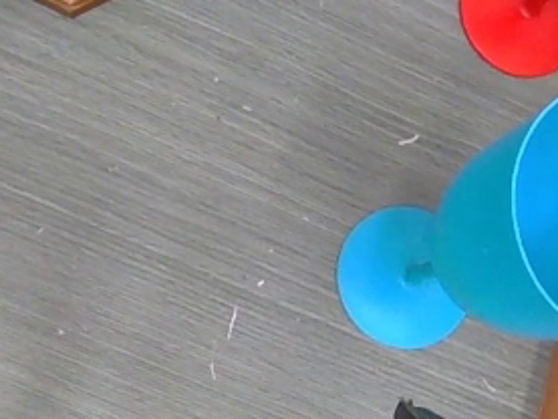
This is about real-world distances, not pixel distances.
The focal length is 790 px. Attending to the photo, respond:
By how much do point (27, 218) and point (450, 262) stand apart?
202 mm

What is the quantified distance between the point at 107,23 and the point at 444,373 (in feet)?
0.822

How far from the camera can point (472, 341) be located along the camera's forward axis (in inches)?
16.80

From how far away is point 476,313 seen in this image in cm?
31.5

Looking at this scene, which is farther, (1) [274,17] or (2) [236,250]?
(1) [274,17]

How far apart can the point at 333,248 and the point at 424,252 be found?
4.8 centimetres

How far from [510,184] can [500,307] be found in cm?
4.8

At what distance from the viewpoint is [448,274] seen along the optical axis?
31.4cm

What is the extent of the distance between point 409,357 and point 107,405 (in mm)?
158

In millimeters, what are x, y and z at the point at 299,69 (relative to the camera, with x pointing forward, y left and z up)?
(435, -9, 72)

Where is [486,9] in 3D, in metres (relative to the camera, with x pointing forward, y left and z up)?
(0.468, -0.110, 0.106)

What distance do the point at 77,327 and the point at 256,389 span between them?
95mm

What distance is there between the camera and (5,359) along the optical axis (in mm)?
364

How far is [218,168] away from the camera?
41.2 cm

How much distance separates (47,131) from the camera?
0.393 metres

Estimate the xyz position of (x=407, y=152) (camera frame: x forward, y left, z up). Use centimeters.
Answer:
(44.1, -6.7, 2.9)

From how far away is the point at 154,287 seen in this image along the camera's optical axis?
0.390 m

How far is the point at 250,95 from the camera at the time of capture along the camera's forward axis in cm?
42.5

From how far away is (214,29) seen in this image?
0.428 metres
